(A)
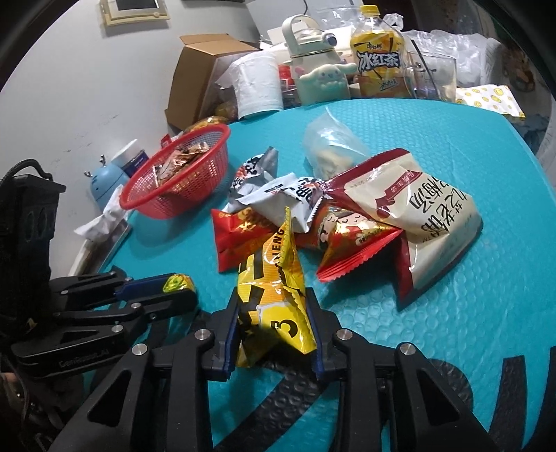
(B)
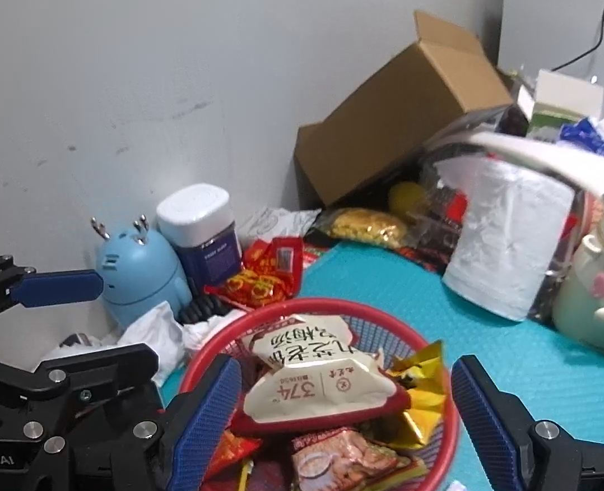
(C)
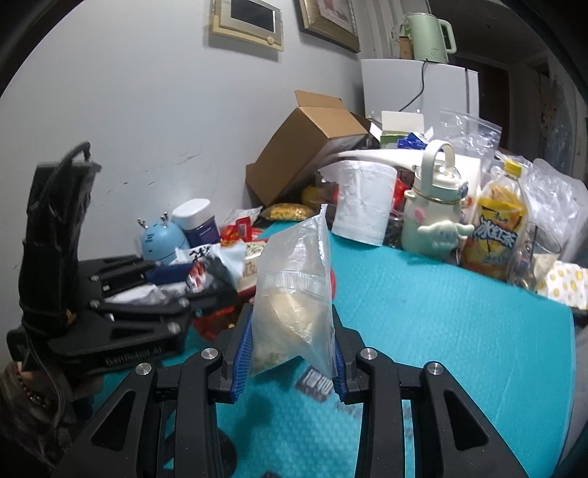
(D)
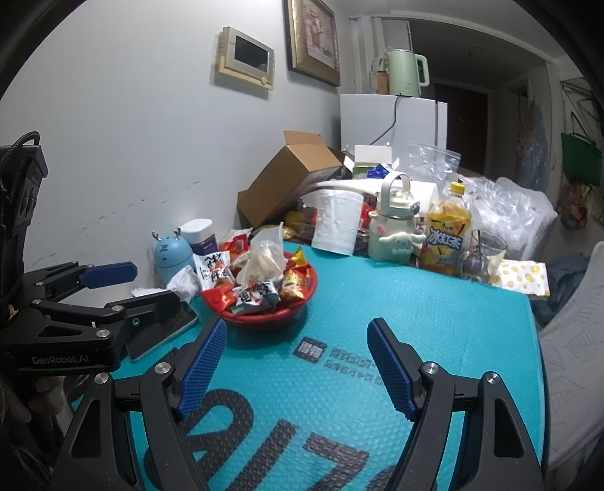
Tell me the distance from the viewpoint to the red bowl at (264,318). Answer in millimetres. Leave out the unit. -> 286
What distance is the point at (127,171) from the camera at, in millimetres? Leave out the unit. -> 320
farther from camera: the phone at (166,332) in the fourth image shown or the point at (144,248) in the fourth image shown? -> point at (144,248) in the fourth image shown
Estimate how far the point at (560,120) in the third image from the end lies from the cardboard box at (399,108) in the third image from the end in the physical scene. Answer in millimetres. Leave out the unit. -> 293
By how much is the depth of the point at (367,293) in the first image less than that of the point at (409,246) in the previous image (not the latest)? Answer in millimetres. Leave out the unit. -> 206
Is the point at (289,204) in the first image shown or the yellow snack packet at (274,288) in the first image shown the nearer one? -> yellow snack packet at (274,288) in the first image shown
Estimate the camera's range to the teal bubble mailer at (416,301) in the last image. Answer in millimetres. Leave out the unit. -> 351
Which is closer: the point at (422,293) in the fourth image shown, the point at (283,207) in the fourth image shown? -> point at (422,293) in the fourth image shown
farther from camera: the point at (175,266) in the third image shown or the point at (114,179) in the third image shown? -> point at (114,179) in the third image shown
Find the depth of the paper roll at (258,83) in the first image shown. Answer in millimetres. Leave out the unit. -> 305
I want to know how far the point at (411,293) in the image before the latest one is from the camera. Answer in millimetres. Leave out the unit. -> 268
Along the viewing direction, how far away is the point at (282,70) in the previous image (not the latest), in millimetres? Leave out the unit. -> 484
